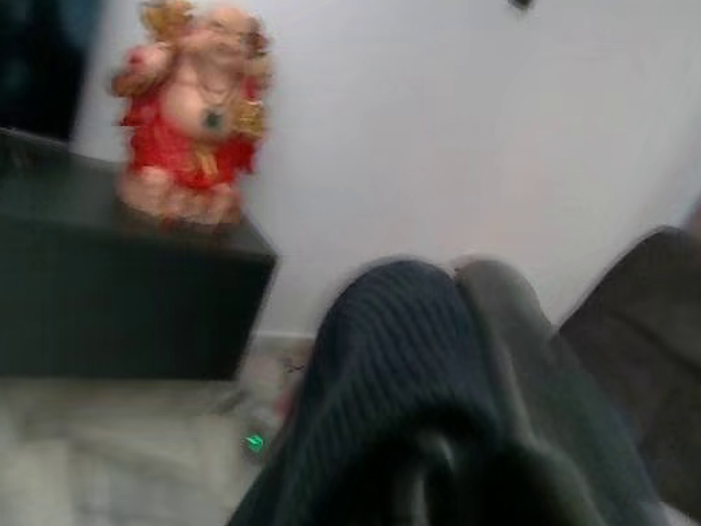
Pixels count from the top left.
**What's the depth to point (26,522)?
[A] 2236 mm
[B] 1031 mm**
B

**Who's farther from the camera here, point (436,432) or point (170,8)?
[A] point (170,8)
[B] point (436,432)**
A

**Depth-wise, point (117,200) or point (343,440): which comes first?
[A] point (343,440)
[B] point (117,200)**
A

